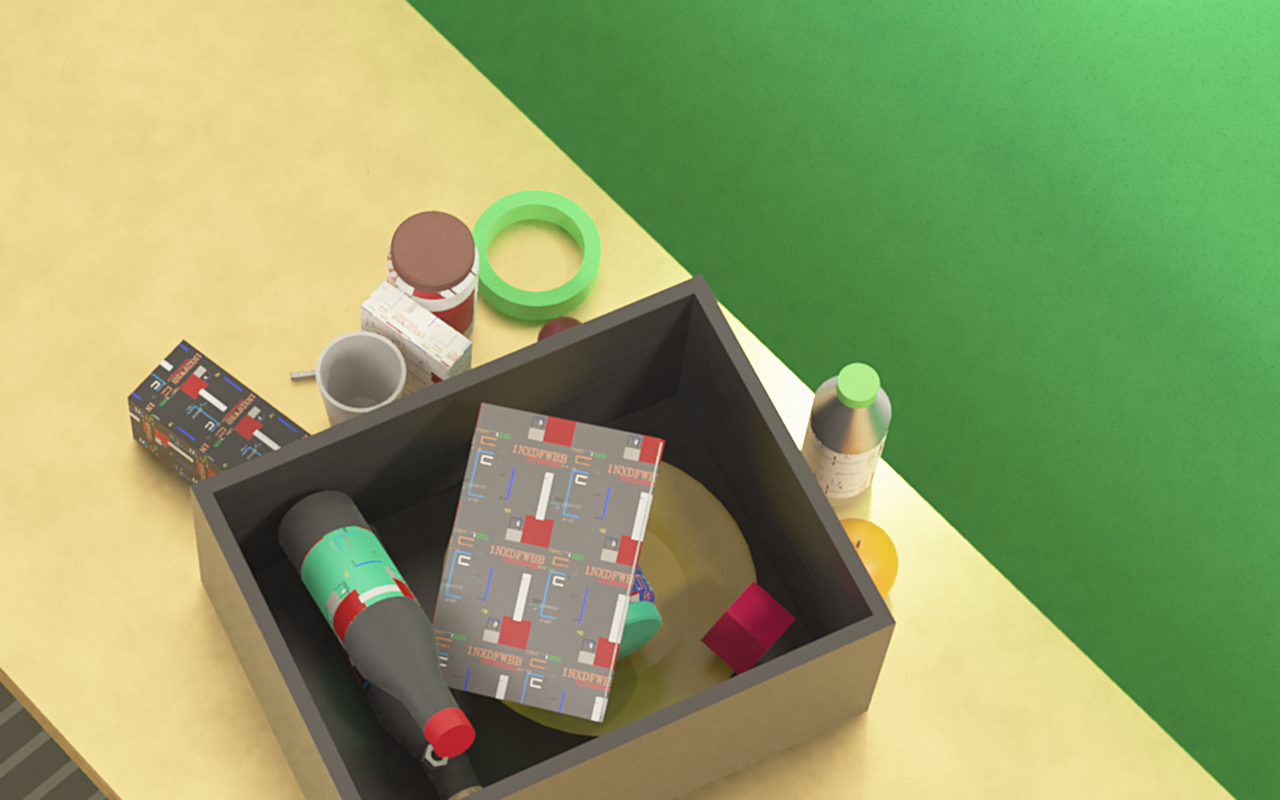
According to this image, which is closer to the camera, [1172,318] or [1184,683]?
[1172,318]

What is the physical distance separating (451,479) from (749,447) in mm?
230

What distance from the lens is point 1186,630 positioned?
10.636ft

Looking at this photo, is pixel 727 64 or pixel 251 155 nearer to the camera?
pixel 251 155

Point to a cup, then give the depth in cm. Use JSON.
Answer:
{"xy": [359, 375], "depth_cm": 276.6}

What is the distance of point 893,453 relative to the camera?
348.8 cm

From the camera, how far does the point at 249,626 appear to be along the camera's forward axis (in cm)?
256.9

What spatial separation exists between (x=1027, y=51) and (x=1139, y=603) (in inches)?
26.08

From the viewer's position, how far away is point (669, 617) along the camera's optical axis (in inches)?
106.64

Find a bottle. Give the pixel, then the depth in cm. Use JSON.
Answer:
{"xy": [847, 433], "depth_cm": 267.9}

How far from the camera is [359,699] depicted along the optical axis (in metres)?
2.69

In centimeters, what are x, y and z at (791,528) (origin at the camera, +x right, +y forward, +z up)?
(10.9, 266.6, -9.3)

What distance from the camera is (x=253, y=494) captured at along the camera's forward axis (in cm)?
260.4

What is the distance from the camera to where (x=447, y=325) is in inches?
107.15

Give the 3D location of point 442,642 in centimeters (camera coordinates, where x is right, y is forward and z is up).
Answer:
(-13.8, 258.6, -17.0)

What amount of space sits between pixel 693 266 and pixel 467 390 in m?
0.97

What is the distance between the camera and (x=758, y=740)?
2.65 metres

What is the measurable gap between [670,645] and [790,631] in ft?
0.31

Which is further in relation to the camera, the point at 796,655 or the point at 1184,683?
the point at 1184,683
